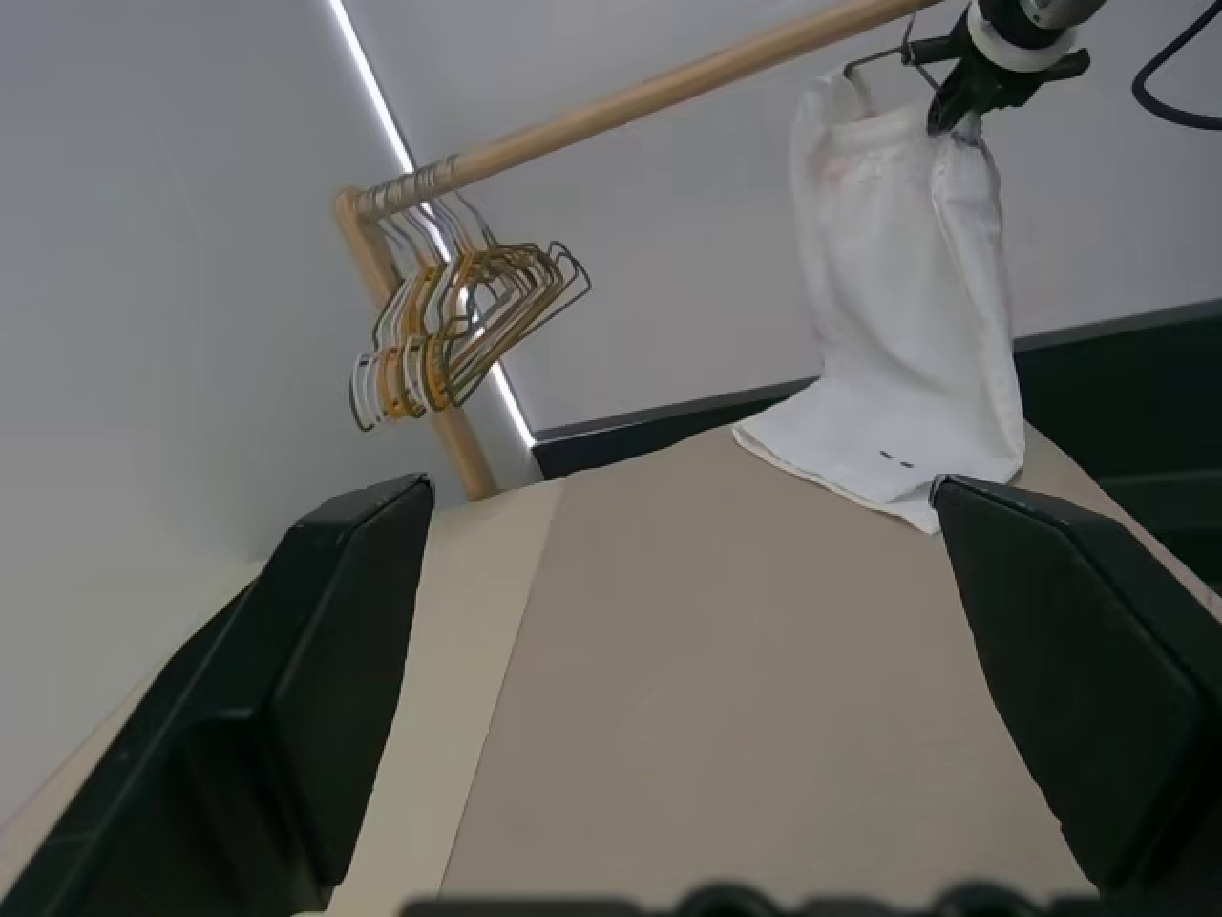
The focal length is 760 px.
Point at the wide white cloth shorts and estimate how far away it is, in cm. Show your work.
Location: (907, 325)
Opposite edges: (866, 507), (937, 135)
Apparent size = sqrt((937 - 866)**2 + (507 - 135)**2) = 379 px
Actual size ~ 27.8 cm
Depth = focal length * actual size / apparent size = 760 * 27.8 / 379 = 55.7 cm
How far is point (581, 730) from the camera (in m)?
0.42
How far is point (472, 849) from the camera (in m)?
0.37
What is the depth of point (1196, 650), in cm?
6.3
